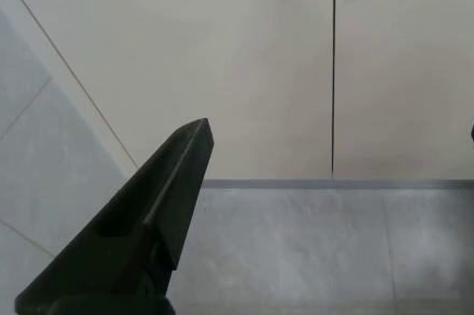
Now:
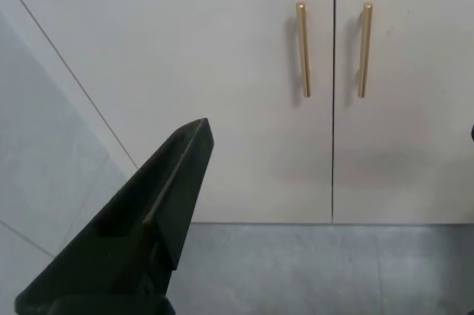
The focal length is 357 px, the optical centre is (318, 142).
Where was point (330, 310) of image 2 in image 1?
[330, 282]
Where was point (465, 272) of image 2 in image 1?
out of view
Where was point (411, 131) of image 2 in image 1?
[433, 39]
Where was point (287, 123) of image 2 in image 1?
[275, 25]
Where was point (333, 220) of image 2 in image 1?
[334, 176]
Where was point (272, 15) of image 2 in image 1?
out of view
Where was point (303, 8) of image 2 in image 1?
out of view
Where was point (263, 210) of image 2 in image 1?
[249, 161]
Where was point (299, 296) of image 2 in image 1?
[294, 266]
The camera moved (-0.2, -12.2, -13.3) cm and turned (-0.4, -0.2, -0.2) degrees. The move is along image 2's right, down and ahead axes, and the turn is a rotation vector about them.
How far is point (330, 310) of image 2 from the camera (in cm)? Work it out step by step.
In image 1: (330, 282)
Lens distortion: small
With the camera's turn undone = (330, 282) rotated by (0.4, 0.2, 0.2) degrees = (331, 279)
Shift in y = 279 - 310 = -31 px
Pixels from centre = 279 - 142 = 137 px
Depth = (focal length · move down - pixels from centre · move ahead) / shift = (357 · (-12.2) - 137 · (-13.3)) / (-31) = (-4355.4 - (-1822.1)) / (-31) = -2533.3 / (-31) = 81.7 cm
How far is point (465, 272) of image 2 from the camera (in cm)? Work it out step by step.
In image 1: out of view, so can't triangulate
Depth ≈ 88.0 cm
